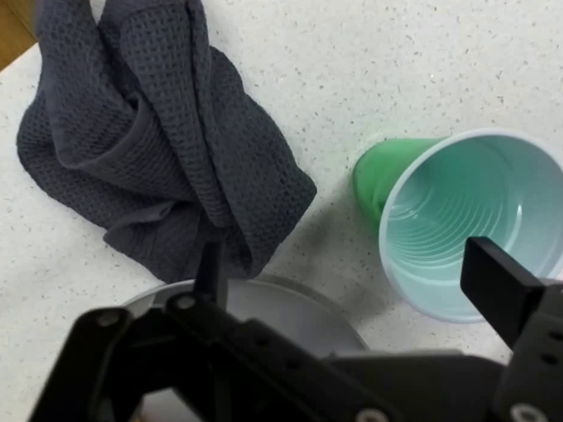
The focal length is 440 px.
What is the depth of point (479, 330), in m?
0.350
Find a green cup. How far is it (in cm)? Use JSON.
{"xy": [476, 183], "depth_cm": 25.8}
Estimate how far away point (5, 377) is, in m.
0.337
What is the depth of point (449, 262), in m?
0.252
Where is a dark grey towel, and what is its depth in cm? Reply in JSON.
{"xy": [152, 147], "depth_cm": 23.0}
